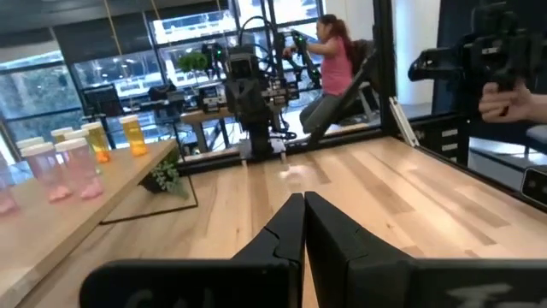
[request] how long is the pink bottle near (73, 149)
[reply] 7.0 cm
[request] Estimate how far from the lens the white cap near (43, 148) is.
[reply] 28.8 cm
